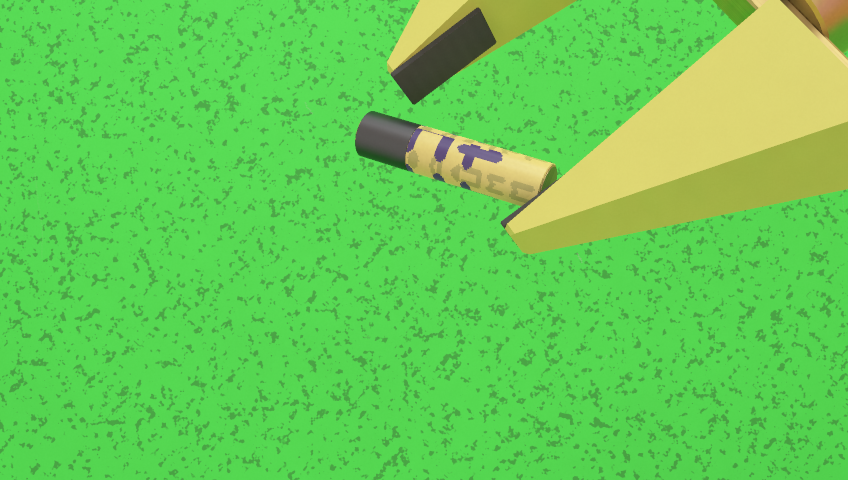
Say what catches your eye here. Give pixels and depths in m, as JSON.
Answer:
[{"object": "battery", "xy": [453, 158], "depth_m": 0.217}]

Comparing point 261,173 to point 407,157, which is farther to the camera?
point 261,173

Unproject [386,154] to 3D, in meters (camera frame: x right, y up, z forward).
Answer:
(-0.008, 0.019, 0.224)

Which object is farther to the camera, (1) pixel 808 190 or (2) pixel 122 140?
(2) pixel 122 140

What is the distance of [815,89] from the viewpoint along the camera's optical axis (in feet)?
0.60

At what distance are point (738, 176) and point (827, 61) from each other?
0.03 meters

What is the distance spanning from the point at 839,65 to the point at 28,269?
0.34m

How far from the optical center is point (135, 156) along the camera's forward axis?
0.43 m

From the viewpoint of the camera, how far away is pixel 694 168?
191 mm

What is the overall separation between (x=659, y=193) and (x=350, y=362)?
24.0 cm

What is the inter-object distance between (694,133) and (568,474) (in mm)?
248

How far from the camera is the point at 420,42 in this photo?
0.22 meters

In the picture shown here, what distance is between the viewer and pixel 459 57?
232mm

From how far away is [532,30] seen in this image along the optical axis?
1.429 feet

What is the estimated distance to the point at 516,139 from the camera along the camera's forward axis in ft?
1.41

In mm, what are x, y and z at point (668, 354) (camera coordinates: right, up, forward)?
(99, -46, 419)

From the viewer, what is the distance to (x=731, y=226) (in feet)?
1.40

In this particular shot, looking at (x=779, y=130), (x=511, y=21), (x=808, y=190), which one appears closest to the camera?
(x=779, y=130)
